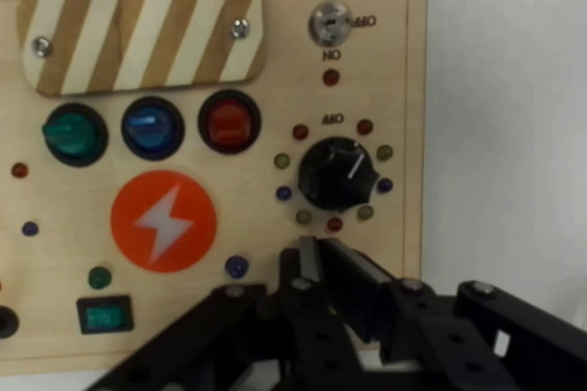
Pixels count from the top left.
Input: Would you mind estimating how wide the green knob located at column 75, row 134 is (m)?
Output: I'd put it at 0.02 m.
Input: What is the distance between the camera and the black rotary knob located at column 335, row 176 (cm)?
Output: I'd estimate 15 cm.
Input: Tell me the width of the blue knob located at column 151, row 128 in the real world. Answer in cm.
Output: 2 cm or so.
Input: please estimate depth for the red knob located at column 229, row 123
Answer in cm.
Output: Roughly 15 cm.
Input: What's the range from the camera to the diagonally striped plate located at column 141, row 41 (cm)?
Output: The camera is 15 cm from the diagonally striped plate located at column 141, row 41.
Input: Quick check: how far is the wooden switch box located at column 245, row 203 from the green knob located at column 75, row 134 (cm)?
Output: Roughly 7 cm in a straight line.
